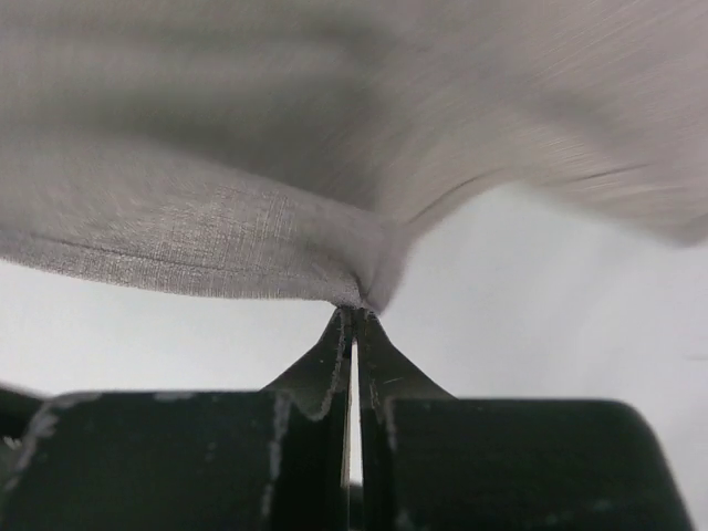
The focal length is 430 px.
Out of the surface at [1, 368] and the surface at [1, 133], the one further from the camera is the surface at [1, 368].
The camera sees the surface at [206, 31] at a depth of 18.3 centimeters.
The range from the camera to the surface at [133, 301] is 23.5 centimeters.
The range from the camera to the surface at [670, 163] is 21.1 centimeters.
